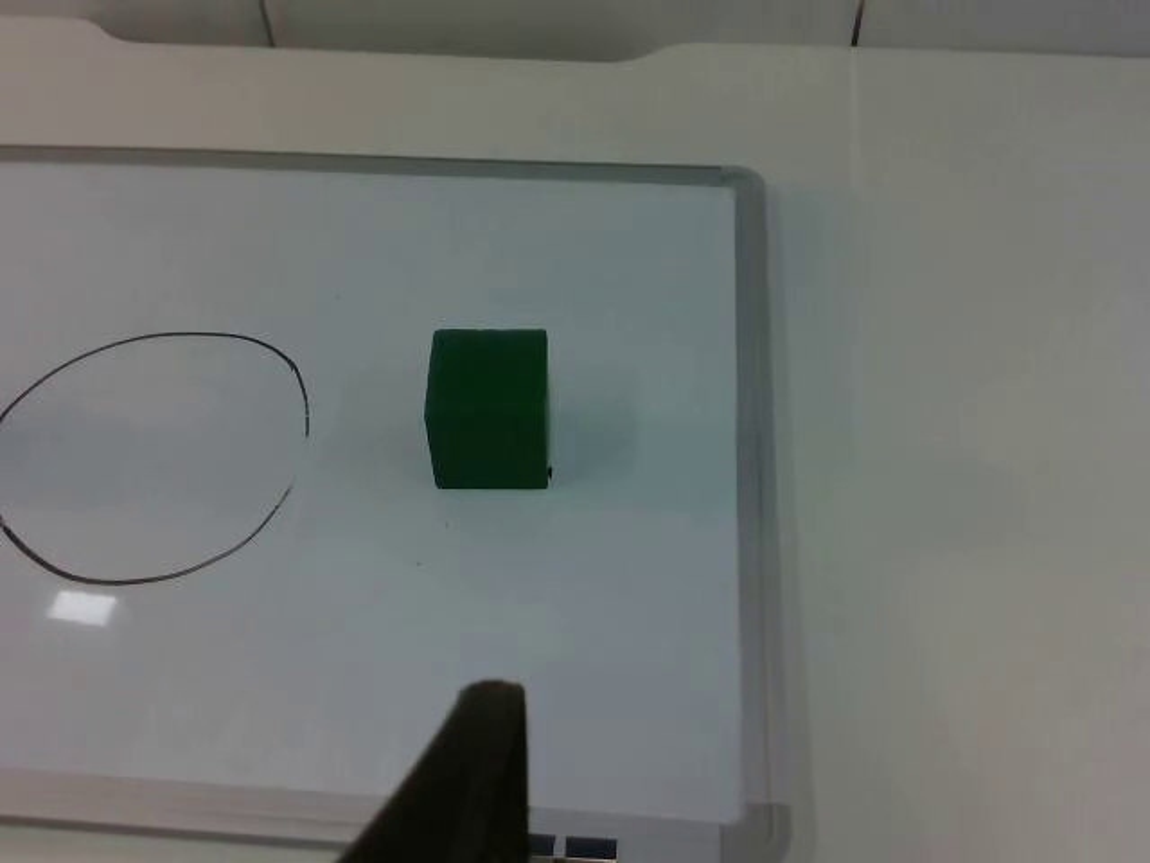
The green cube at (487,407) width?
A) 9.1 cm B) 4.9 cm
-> B) 4.9 cm
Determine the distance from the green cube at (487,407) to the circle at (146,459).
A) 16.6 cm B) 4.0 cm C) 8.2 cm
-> A) 16.6 cm
